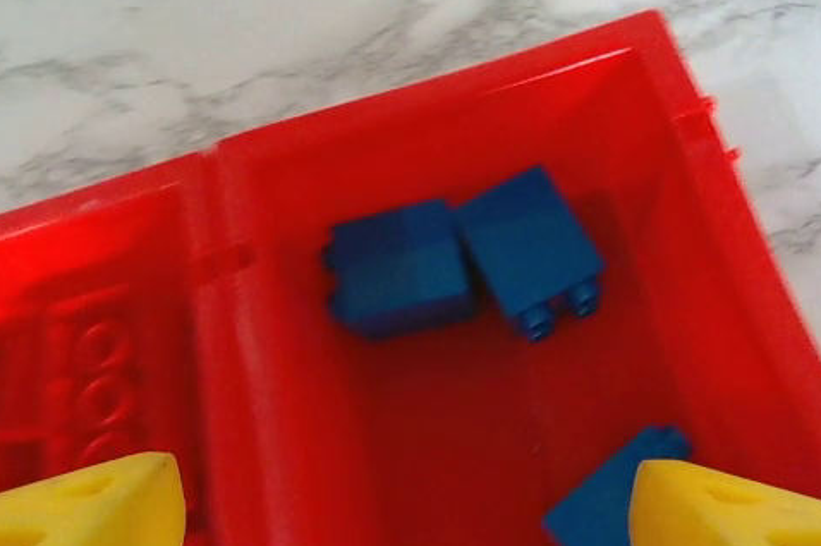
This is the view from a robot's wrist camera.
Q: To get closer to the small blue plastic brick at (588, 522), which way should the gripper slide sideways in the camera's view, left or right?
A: right
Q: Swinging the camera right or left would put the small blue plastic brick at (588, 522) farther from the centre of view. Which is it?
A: left
